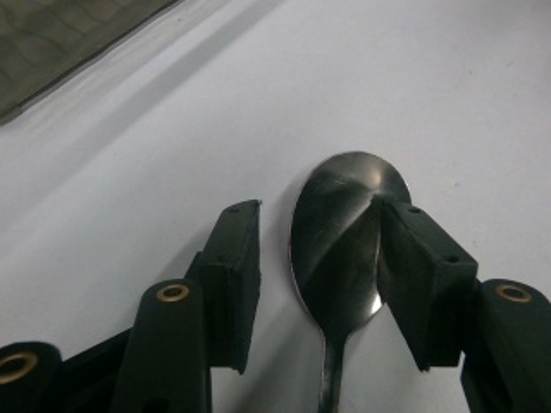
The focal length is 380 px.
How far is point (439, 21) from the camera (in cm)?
16.9
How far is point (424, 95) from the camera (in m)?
0.148
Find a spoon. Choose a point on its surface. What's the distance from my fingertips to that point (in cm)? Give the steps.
Where the fingertips would meet: at (317, 231), depth: about 11.4 cm
Spoon: at (355, 179), depth: about 10.5 cm
Ahead = object depth - fingertip depth = 10.5 - 11.4 = -0.9 cm
Right of the fingertips: about 1.0 cm
Down from the fingertips: about -1.5 cm
Total distance = sqrt(ahead^2 + right^2 + down^2) = sqrt((-0.9)^2 + 1.0^2 + (-1.5)^2) = 2.0 cm
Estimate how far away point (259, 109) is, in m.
0.137
